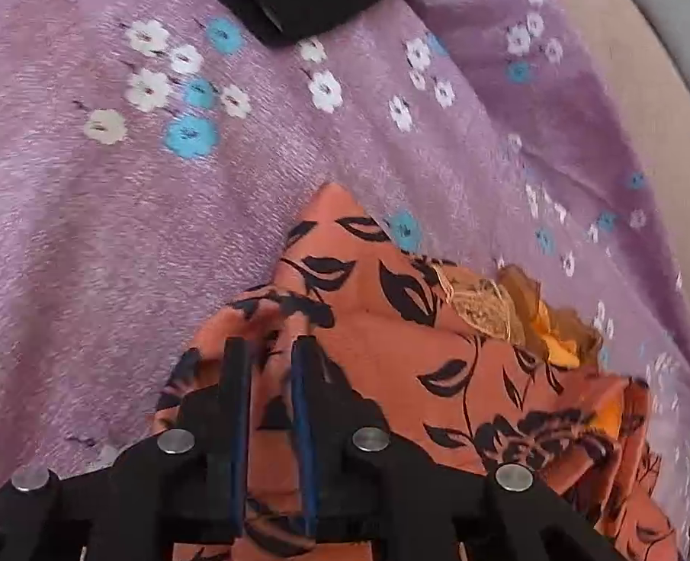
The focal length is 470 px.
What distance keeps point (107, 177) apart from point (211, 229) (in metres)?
0.050

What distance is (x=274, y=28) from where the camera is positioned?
0.844 ft

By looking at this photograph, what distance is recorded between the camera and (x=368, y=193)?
0.266m

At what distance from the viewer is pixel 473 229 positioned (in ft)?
1.058

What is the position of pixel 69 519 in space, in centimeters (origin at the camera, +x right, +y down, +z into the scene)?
(-4.3, 4.2, 6.1)

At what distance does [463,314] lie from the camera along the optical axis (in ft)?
0.797

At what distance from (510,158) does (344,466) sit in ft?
1.143

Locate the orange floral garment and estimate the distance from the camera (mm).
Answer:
(458, 377), 195 mm

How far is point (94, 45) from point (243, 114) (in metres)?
0.085

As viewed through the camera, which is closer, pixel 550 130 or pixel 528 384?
pixel 528 384

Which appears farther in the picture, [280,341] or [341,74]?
[341,74]

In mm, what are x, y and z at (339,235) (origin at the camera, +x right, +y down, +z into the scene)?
(-2, -19, 198)

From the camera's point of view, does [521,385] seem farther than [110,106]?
Yes

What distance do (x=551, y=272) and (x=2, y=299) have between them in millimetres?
388

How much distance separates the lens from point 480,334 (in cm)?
24.4

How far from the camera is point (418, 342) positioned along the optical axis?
188 millimetres

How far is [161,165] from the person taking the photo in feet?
0.610

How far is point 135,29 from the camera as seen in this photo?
196 mm
